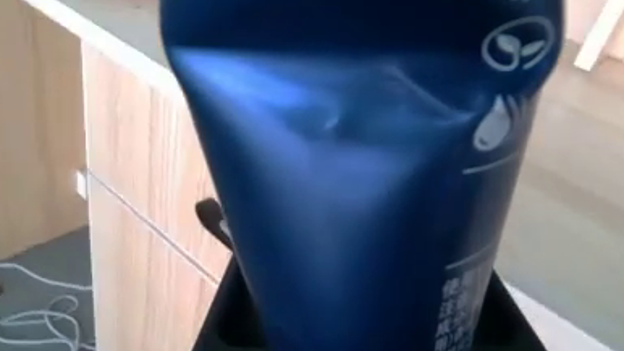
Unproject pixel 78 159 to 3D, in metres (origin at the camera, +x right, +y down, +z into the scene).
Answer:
(-0.662, -0.044, 1.515)

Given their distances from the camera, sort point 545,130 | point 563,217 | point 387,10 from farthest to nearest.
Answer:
point 545,130 > point 563,217 > point 387,10

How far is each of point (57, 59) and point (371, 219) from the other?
1.448 meters

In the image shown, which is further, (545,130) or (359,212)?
(545,130)

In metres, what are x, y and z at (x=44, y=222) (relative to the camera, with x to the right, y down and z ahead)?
(-0.783, 0.139, 1.551)

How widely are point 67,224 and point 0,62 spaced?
0.558 meters

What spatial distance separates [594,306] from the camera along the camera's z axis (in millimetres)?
248

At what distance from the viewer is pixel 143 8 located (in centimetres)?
42.8

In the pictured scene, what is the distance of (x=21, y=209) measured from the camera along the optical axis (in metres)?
1.475

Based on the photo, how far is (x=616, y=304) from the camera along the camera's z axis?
0.826ft

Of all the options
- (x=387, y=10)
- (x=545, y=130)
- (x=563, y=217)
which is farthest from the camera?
(x=545, y=130)

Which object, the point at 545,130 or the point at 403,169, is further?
the point at 545,130

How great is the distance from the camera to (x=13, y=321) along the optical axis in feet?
4.537

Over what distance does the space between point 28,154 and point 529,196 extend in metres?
1.398

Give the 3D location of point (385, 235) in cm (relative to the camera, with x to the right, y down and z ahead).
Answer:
(0.7, 0.6, 5.3)

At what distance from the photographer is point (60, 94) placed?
1379 mm

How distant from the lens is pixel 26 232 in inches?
60.06

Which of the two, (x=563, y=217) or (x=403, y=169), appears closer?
(x=403, y=169)

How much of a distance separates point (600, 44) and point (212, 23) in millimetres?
579

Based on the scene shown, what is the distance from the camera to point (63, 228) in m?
1.613

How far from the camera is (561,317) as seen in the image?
0.781 ft

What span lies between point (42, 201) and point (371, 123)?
1654mm
